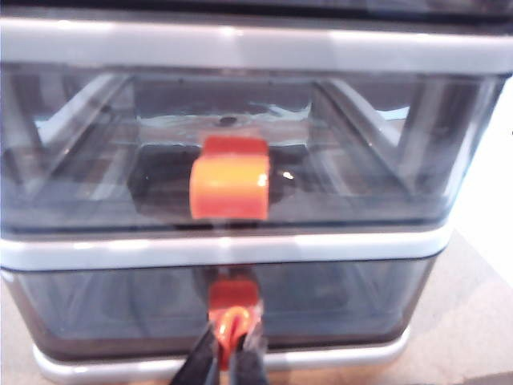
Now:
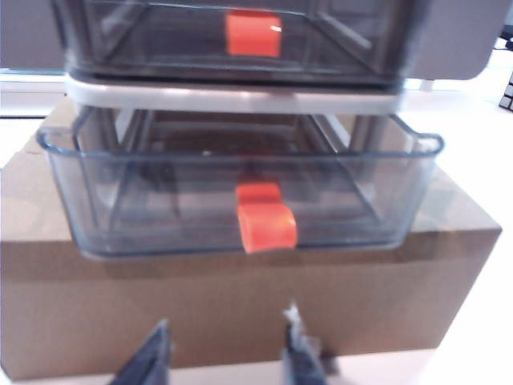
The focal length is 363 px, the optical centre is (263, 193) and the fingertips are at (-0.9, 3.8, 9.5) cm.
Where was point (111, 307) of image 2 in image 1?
out of view
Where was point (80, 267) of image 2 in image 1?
out of view
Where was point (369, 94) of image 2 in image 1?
[398, 232]
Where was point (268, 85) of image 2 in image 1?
[258, 227]
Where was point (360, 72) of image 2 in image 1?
[385, 202]
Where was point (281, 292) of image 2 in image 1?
out of view
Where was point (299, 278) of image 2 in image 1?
out of view
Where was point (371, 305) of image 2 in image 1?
out of view
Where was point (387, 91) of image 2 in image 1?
[424, 227]
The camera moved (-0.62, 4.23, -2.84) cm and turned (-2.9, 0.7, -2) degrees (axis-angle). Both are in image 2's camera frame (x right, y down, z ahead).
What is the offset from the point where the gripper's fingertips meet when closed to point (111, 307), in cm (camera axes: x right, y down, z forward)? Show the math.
Same point in image 1: out of view, so can't triangulate
Estimated depth ~ 17.1 cm
Right of the camera = (x - centre x) * depth / focal length = (111 - 263) * 17.1 / 363 = -7.2 cm
Down from the camera = (y - centre y) * depth / focal length = (307 - 193) * 17.1 / 363 = 5.4 cm
Offset = (right, down, depth) - fingertips = (-7.2, 5.4, 17.1) - (-0.9, 3.8, 9.5) = (-6.3, 1.6, 7.6) cm
Would the fingertips close on that exact spot? no
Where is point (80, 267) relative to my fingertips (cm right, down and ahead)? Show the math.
Same point in image 1: out of view, so can't triangulate
Estimated depth ~ 15.6 cm
Right of the camera = (x - centre x) * depth / focal length = (80 - 263) * 15.6 / 363 = -7.9 cm
Down from the camera = (y - centre y) * depth / focal length = (267 - 193) * 15.6 / 363 = 3.2 cm
Offset = (right, down, depth) - fingertips = (-7.9, 3.2, 15.6) - (-0.9, 3.8, 9.5) = (-7.0, -0.6, 6.1) cm
Would the fingertips close on that exact spot? no
